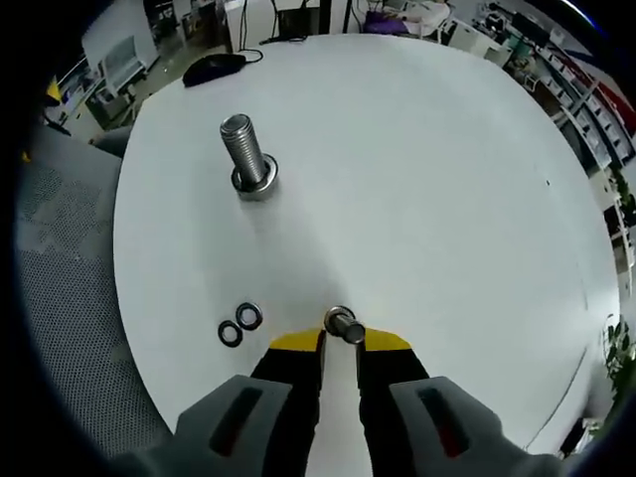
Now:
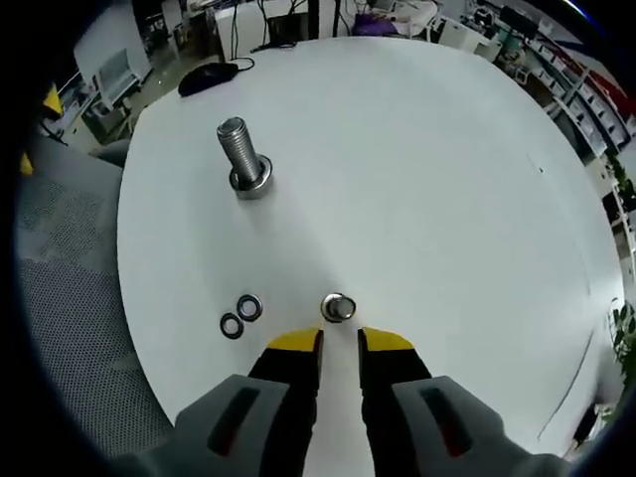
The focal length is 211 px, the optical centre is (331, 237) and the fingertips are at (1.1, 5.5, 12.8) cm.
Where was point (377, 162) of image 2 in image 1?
[386, 166]
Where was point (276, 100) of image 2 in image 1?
[284, 96]
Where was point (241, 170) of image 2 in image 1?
[245, 171]
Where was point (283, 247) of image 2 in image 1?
[286, 251]
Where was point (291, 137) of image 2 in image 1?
[298, 135]
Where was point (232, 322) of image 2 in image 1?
[230, 329]
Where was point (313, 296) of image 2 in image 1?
[316, 300]
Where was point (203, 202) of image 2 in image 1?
[203, 201]
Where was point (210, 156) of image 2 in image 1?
[212, 151]
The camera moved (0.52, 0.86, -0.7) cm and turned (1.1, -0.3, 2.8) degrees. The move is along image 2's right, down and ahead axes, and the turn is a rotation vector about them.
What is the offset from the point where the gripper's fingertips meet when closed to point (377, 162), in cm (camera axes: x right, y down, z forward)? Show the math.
In image 1: (386, 166)
Lens distortion: small
Corrected for the turn = (386, 166) rotated by (-1.1, 0.3, -2.8) degrees = (383, 168)
Parallax in x = 383 - 377 = 6 px, too small to triangulate
Estimated depth ≈ 18.0 cm
Right of the camera ≈ 4.2 cm
Down from the camera ≈ -6.8 cm
Offset = (right, down, depth) - fingertips = (4.2, -6.8, 18.0) - (1.1, 5.5, 12.8) = (3.1, -12.3, 5.2) cm
Is that point where the fingertips would close? no
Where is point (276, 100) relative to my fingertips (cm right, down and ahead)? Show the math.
In image 1: (284, 96)
Lens distortion: too large to triangulate
Estimated depth ≈ 21.2 cm
Right of the camera ≈ -6.7 cm
Down from the camera ≈ -16.8 cm
Offset = (right, down, depth) - fingertips = (-6.7, -16.8, 21.2) - (1.1, 5.5, 12.8) = (-7.8, -22.3, 8.4) cm
Is that point where the fingertips would close? no
